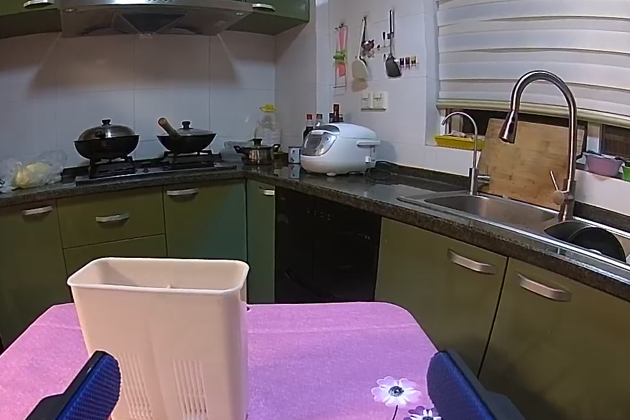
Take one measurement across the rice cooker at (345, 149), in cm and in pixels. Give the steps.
Actual span ~ 31.6 cm
Endpoints: (301, 149), (376, 149)
Span in the image = 376 - 301 = 75 px
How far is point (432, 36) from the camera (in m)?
1.353
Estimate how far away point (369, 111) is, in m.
1.739
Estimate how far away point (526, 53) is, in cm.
101.9
